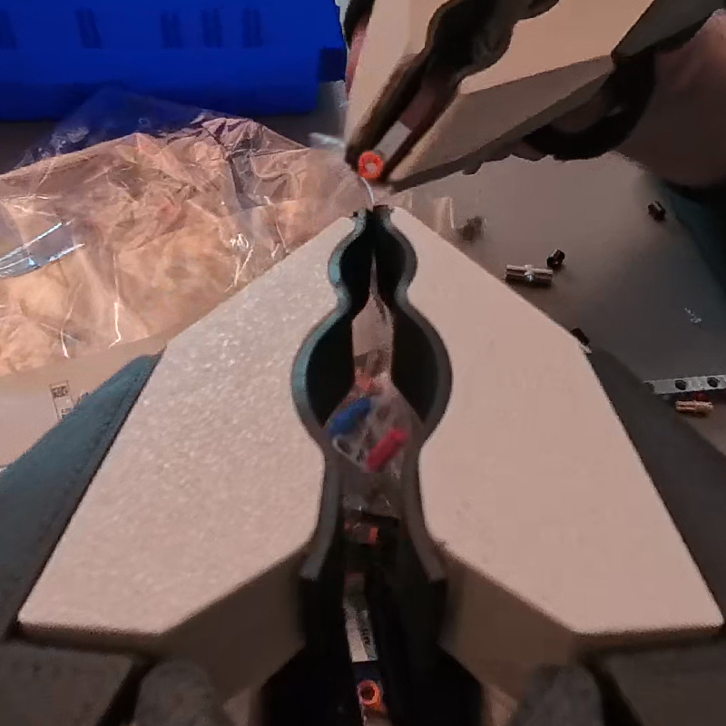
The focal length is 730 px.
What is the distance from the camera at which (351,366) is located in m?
0.11

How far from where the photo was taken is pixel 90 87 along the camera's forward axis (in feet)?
1.43

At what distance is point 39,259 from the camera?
11.91 inches

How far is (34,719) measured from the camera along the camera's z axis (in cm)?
6.1

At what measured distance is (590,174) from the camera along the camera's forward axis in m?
0.45
